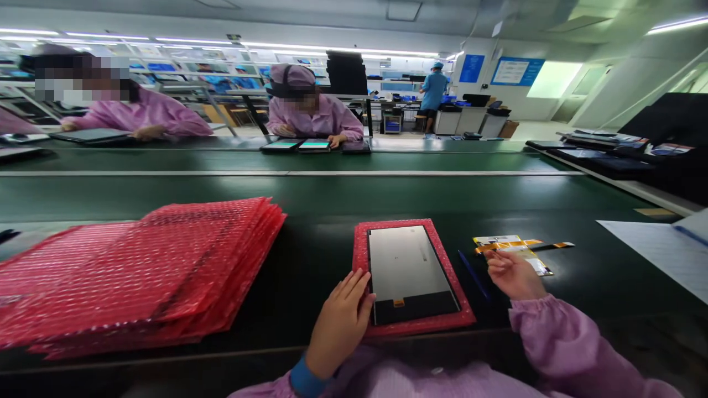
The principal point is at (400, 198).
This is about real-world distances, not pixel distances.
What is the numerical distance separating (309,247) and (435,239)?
114.5 cm

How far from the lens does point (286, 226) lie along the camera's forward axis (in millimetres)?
1225

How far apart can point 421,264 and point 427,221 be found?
15.5cm

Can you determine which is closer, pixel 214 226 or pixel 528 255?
pixel 214 226

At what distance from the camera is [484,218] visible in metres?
1.171

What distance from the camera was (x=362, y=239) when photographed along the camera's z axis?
1.397ft

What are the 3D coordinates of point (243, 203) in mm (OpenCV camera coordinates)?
(-342, 14, 384)

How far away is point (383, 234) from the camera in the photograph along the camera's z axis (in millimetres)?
438

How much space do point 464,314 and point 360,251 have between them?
24.3 cm

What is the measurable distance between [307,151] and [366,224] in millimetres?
761

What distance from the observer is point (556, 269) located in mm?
1229

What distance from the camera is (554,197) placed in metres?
0.990

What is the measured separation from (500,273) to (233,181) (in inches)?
57.91

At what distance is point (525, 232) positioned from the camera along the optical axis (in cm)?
115.4

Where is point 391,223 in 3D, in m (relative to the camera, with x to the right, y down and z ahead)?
(-0.024, 0.088, 0.473)

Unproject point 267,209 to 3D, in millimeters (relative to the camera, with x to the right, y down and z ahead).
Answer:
(-297, 32, 393)

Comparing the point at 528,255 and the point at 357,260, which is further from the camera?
the point at 528,255

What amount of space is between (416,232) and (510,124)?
466.2 centimetres

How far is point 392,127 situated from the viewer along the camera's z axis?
358.5 cm

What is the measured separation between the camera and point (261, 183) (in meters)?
1.119
